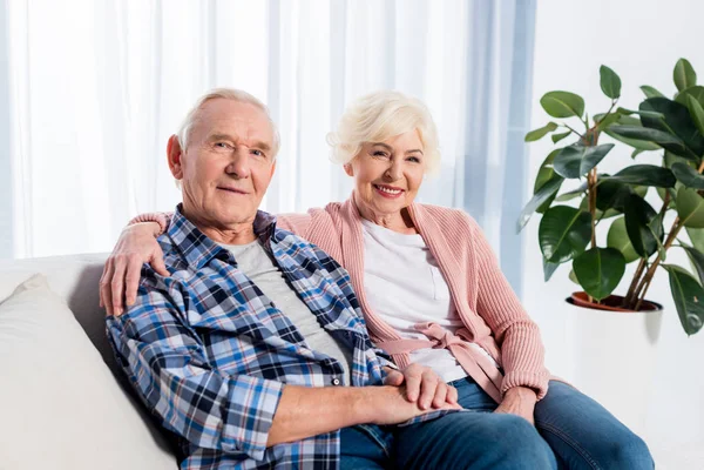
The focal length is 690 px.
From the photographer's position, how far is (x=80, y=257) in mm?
1628

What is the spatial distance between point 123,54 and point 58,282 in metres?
1.35

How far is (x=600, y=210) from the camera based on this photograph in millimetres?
2701

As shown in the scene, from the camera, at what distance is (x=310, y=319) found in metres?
1.61

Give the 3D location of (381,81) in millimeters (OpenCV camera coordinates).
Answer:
(134, -686, 3090)

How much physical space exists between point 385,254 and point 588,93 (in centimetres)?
216

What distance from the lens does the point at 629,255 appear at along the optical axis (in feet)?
8.82

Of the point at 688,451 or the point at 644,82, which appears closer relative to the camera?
the point at 688,451

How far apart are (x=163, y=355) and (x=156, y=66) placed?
1.63 m

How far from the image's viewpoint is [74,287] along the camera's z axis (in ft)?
4.92

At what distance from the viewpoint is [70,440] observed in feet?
3.44

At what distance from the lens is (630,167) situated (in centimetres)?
245

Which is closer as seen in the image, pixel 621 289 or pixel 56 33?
pixel 56 33

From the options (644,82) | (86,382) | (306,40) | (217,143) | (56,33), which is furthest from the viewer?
(644,82)

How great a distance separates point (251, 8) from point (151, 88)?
0.53 metres

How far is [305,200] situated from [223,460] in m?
1.78

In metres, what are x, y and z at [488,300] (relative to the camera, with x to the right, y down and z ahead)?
(0.37, 0.18, 1.86)

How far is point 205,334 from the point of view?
4.60 ft

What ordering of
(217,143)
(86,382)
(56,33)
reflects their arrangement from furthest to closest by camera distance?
1. (56,33)
2. (217,143)
3. (86,382)

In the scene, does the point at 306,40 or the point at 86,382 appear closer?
the point at 86,382

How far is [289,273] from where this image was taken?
1638 mm

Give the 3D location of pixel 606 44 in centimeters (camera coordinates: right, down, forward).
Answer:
(128, -96, 349)

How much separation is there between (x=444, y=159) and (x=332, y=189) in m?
0.62
